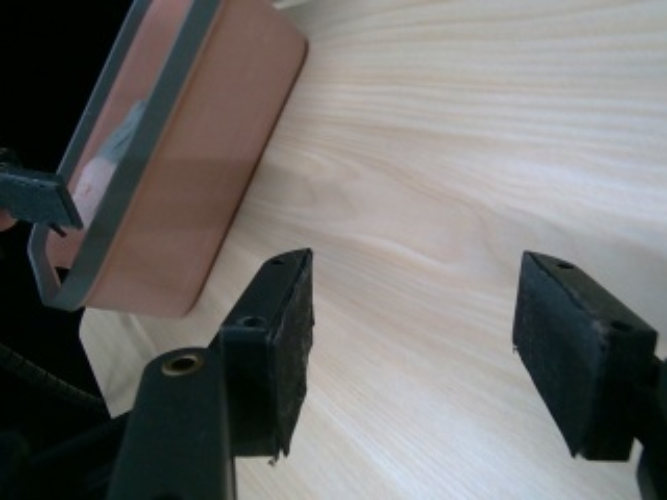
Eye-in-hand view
> am i right that point [649, 294] is further from camera than point [603, 180]
1. Yes 2. No
2.
> Is point [553, 396] less than 57 mm away from where the picture was taken?
1. No 2. Yes
1.
> between point [586, 476] and point [457, 334] which is further from camera
1. point [457, 334] 2. point [586, 476]
1.
> Give me the depth of point [532, 457].
1. 708 mm 2. 147 mm 3. 248 mm 4. 419 mm
2.
